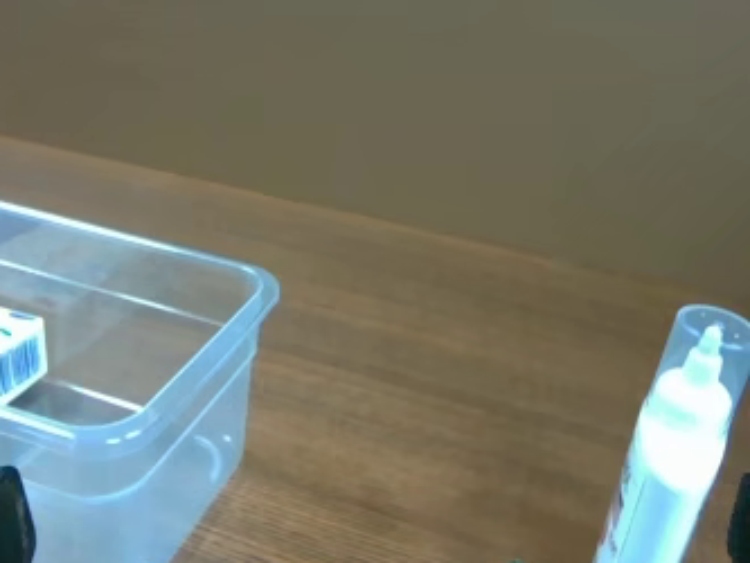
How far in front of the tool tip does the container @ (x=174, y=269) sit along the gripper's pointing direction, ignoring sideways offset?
23.3 cm
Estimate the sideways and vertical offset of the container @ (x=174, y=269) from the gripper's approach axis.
left: 10.8 cm / down: 8.4 cm
